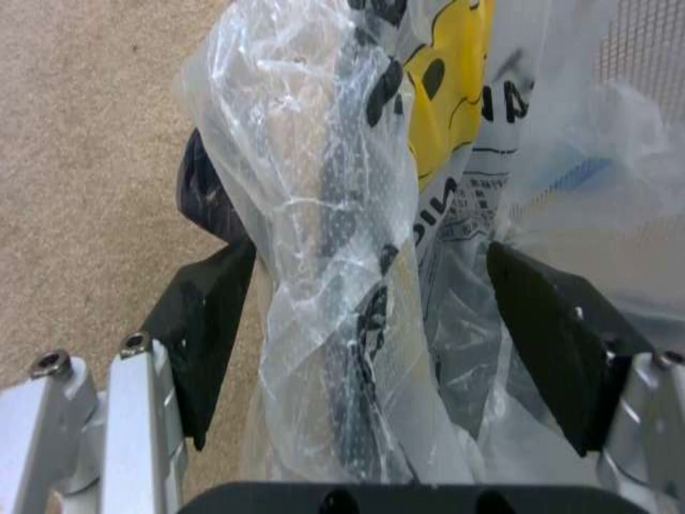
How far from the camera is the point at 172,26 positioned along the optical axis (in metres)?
0.375

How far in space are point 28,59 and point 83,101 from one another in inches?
2.78

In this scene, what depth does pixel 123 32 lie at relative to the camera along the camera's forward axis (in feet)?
1.210

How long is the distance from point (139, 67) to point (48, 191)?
0.418 ft

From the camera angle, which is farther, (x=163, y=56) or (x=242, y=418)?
(x=163, y=56)

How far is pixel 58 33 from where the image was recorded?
0.364 metres

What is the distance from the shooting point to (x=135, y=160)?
0.340 meters

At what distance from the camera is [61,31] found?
1.196 feet

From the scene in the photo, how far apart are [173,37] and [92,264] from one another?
0.646ft

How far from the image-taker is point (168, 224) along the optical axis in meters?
0.329

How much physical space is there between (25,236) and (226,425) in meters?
0.229

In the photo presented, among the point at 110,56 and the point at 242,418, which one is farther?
the point at 110,56

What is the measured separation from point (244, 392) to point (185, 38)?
287 mm

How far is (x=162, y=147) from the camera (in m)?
0.345

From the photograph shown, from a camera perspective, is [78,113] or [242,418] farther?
[78,113]

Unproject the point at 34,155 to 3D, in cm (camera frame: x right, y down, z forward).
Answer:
(-29.8, -7.5, 33.4)

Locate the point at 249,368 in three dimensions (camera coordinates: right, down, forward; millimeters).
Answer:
(-83, 75, 314)

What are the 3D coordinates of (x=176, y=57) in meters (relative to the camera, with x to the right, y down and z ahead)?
(-0.175, -0.160, 0.367)

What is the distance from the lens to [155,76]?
14.22 inches

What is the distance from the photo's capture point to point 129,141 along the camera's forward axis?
0.344 metres

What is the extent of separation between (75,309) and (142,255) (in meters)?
0.065
